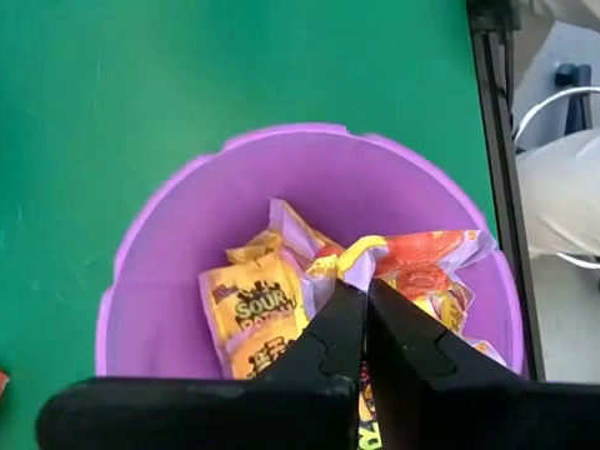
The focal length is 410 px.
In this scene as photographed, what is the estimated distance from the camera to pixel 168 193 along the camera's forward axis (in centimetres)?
16.8

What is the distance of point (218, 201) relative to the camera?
0.706 feet

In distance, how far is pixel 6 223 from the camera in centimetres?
30.4

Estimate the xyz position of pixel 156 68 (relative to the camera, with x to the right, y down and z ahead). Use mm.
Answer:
(-111, -122, 317)

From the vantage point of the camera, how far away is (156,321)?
203mm

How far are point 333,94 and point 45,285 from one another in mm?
259

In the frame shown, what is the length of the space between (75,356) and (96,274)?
61 mm

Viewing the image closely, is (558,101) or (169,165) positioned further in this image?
(558,101)

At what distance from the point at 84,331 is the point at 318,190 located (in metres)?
0.20

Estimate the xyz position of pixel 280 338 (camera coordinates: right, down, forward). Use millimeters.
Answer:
(-11, 68, 241)

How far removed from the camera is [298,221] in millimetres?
265

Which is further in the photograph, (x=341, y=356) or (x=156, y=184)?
(x=156, y=184)

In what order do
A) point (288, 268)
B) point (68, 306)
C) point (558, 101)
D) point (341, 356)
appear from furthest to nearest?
point (558, 101) → point (68, 306) → point (288, 268) → point (341, 356)

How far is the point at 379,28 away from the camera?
1.058 feet

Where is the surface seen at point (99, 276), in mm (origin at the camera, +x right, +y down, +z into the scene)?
(-148, 38, 300)

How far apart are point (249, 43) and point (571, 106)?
1025 mm

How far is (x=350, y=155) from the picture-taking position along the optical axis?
18.7 cm

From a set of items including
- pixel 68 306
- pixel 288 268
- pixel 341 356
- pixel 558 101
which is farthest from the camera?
pixel 558 101

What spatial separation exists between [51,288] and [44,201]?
6.5cm

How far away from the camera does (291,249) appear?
0.864 feet

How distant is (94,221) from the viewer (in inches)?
11.97

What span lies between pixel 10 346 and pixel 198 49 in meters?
0.26
